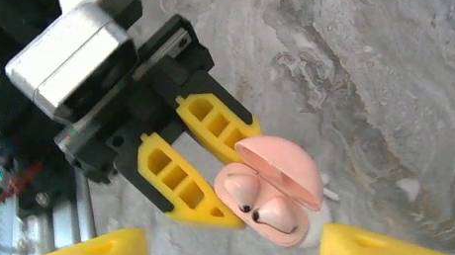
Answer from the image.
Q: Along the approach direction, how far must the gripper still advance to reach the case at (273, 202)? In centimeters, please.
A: 6.3 cm
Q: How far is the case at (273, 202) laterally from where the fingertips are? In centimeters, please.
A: Right 1.8 cm
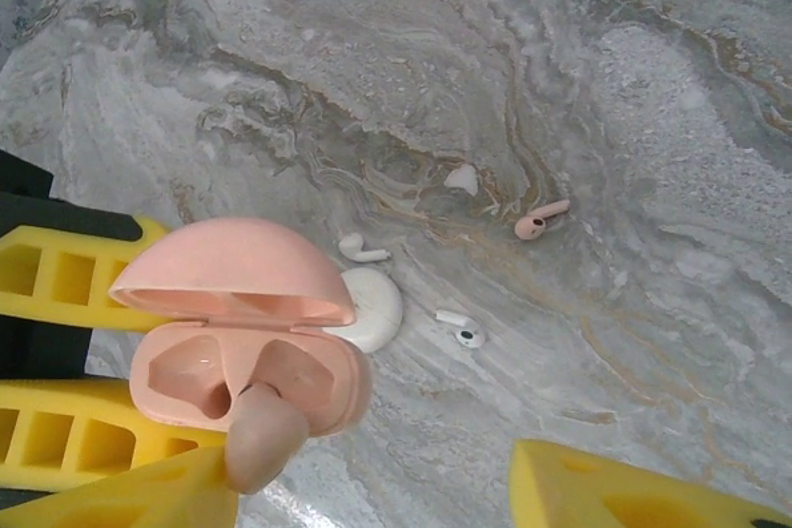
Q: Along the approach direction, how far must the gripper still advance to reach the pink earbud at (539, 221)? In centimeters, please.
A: 19.2 cm
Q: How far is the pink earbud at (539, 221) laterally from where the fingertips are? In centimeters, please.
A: Right 9.1 cm
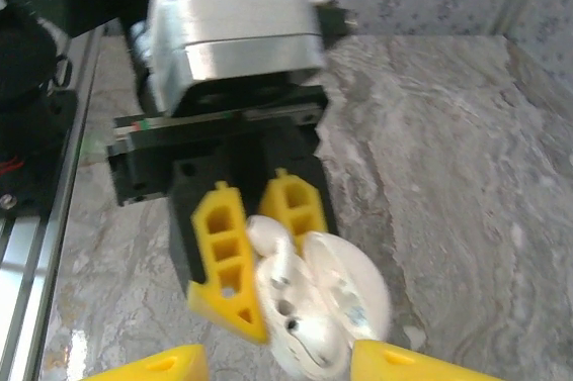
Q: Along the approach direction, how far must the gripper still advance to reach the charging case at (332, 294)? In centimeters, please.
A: 4.5 cm
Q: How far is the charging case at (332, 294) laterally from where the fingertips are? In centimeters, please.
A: Right 1.9 cm
